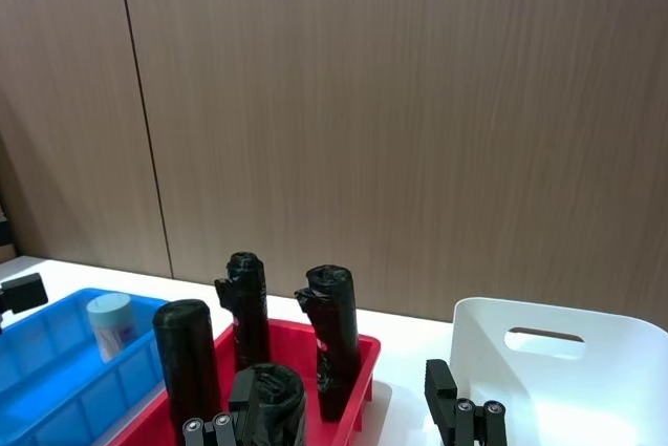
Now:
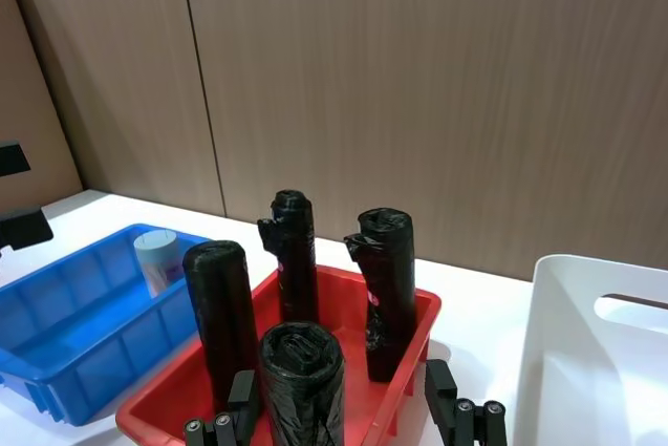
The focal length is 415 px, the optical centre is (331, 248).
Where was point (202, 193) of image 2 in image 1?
[149, 257]
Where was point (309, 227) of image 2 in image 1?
[262, 284]
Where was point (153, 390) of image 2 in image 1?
[121, 445]
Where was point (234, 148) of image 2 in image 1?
[182, 213]
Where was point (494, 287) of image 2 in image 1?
[425, 330]
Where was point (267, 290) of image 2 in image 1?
[224, 344]
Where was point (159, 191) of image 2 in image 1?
[103, 255]
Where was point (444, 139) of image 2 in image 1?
[374, 203]
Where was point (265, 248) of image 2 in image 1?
[222, 305]
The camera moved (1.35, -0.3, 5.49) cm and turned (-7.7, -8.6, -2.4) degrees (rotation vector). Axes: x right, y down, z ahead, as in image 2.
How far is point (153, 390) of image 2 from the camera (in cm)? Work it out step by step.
Same point in image 1: (121, 445)
Lens distortion: small
With the camera's turn undone = (121, 445) rotated by (7.7, 8.6, 2.4) degrees = (196, 364)
Shift in x = 196 - 153 = 43 px
Pixels from centre = 196 - 331 = -135 px
Depth = (focal length * move right - pixels from centre * move ahead) / shift = (415 * 1.35 - (-135) * 5.49) / 43 = (560.25 - (-741.15)) / 43 = 1301.4 / 43 = 30.3 cm
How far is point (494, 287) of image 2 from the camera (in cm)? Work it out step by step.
Same point in image 1: (425, 330)
Lens distortion: small
With the camera's turn undone = (425, 330) rotated by (7.7, 8.6, 2.4) degrees = (488, 281)
Shift in x = 488 - 494 = -6 px, too small to triangulate
Depth ~ 52.8 cm
